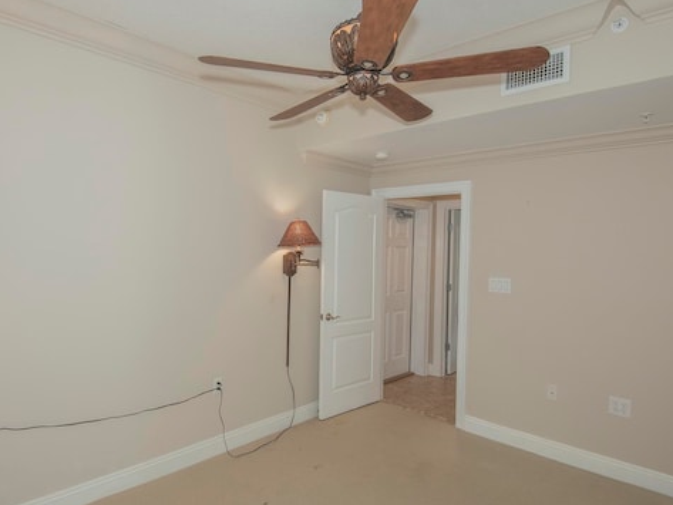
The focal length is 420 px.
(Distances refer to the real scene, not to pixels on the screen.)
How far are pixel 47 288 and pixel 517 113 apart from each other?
2916 mm

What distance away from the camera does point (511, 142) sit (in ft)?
11.1

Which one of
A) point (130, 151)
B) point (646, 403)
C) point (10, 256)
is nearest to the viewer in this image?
point (10, 256)

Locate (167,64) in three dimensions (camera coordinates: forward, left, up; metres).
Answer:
(2.63, 1.10, 1.21)

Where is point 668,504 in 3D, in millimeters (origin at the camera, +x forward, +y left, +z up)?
(2848, -2041, -1569)

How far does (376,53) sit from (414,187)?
2680 mm

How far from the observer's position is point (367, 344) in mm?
4209

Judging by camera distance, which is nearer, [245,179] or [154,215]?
[154,215]

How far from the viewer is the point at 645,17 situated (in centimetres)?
218

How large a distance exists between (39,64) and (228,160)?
4.23ft

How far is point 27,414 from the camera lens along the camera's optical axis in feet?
7.04

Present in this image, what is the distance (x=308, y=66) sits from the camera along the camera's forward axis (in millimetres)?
2792

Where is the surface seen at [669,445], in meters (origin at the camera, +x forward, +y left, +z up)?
(2.98, -2.14, -1.26)

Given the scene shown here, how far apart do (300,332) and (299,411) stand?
0.71 meters

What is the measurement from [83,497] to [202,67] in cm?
280

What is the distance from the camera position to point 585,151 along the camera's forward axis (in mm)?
3273

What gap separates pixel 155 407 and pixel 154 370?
0.82 ft

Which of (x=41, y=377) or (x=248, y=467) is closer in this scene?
(x=41, y=377)

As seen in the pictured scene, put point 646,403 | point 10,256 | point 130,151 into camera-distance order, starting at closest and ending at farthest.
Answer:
point 10,256, point 130,151, point 646,403

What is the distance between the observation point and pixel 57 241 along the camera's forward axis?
224 cm

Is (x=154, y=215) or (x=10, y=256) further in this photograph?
(x=154, y=215)

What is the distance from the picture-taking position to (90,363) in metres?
2.39

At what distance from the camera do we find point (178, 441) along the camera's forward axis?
2837 mm
